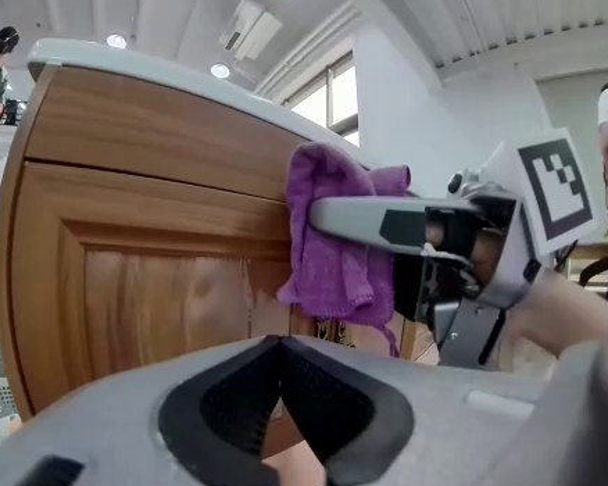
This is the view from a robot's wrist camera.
**Question:** dist point (x=419, y=104) to point (x=114, y=171)? In cm, please. Round it.
**Answer:** Measured point to point, point (x=419, y=104) and point (x=114, y=171) are 314 cm apart.

**Question:** the depth at the door panel at (x=142, y=232)? In cm, please. Round it.
**Answer:** The estimated depth of the door panel at (x=142, y=232) from the camera is 11 cm.

**Question:** Point (x=432, y=285) and point (x=364, y=374): which of them is farther from the lens?
**Answer:** Checking point (x=432, y=285) against point (x=364, y=374), the farther from the camera turns out to be point (x=432, y=285).

**Question:** Give me the depth of point (x=415, y=246). In cm, please. Round it.
**Answer:** Measured from the camera, point (x=415, y=246) is 12 cm away.

**Question:** Depth estimate for the cloth at (x=342, y=238), please. In cm, please. Round it.
**Answer:** From the viewpoint of this photo, the cloth at (x=342, y=238) is 14 cm away.

